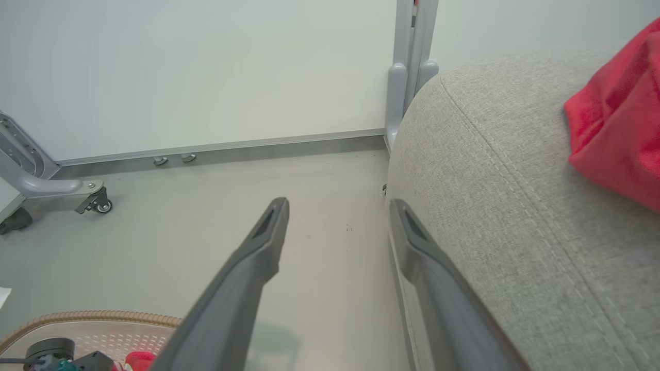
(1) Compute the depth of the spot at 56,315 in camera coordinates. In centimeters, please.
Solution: I'd estimate 28.2 centimeters.
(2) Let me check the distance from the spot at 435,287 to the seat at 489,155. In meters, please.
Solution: Roughly 0.131 meters in a straight line.
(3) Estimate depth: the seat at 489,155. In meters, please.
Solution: The depth is 0.164 meters.
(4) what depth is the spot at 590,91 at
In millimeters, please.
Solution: Depth: 145 millimeters.
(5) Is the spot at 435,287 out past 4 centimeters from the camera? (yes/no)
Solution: yes
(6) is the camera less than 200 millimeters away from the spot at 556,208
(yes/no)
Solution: yes
